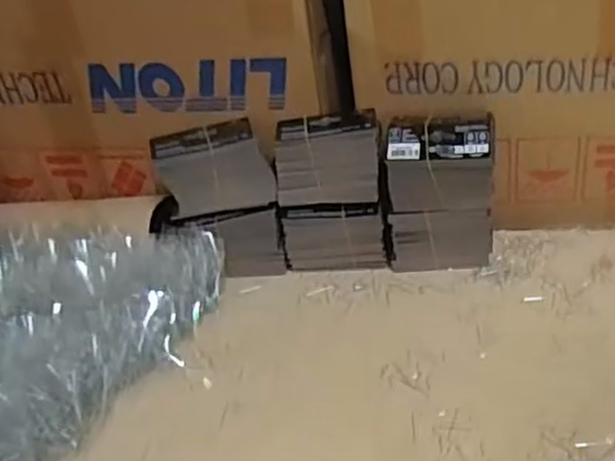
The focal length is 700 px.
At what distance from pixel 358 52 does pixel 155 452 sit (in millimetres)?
426

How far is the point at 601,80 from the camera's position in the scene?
66.6 centimetres

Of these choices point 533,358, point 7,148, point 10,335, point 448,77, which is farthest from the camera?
point 7,148

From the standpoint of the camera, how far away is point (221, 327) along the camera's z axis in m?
0.679

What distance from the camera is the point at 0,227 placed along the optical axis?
0.780 meters

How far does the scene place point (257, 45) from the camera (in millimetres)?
737

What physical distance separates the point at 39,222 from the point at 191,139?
0.629ft

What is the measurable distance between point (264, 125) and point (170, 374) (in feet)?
0.941

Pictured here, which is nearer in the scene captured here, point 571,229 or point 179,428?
point 179,428

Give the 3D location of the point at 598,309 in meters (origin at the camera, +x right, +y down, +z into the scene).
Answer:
(0.269, 0.073, 0.612)

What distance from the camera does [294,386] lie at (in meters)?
0.588

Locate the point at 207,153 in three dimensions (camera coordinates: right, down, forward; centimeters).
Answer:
(-9.2, -7.2, 70.7)

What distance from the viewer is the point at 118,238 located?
2.508 ft

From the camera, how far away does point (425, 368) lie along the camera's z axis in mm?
580

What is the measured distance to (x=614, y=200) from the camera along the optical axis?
28.93 inches

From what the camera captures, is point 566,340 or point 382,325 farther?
point 382,325

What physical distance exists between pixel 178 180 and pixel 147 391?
21.1 centimetres

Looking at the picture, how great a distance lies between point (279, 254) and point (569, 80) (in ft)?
1.109

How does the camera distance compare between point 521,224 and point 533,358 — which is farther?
point 521,224

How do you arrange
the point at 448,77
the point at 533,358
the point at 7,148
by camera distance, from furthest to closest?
the point at 7,148 > the point at 448,77 > the point at 533,358

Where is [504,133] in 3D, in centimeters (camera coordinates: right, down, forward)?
(20.7, -10.1, 72.4)

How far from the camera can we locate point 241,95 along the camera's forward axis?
761 millimetres

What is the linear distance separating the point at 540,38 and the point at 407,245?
0.236 meters
